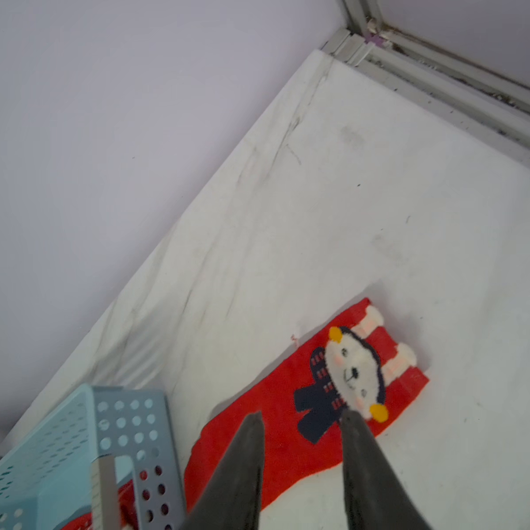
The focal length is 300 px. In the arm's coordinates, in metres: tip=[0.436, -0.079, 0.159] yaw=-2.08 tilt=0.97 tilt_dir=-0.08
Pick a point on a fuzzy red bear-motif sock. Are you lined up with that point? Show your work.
Fuzzy red bear-motif sock: pixel (350, 369)
Spot straight below the gripper: (402, 410)
Gap right in the picture ≈ -0.035 m
Gap up in the picture ≈ 0.024 m
Picture right, in the arm's axes = (cos(yaw), sin(yaw)) = (cos(-2.08), sin(-2.08)) = (-0.487, -0.873)
Picture up, in the arm's axes = (-sin(yaw), cos(yaw)) = (0.873, -0.487)
Move = gap right * picture right + gap up * picture up = -0.035 * (-0.487, -0.873) + 0.024 * (0.873, -0.487) = (0.038, 0.019) m
Goal = tip + move = (0.436, -0.079) + (0.038, 0.019) = (0.474, -0.060) m
Distance to move = sqrt(0.038^2 + 0.019^2) = 0.042 m
Lined up (within 0.02 m)? 0.042 >= 0.02, so no
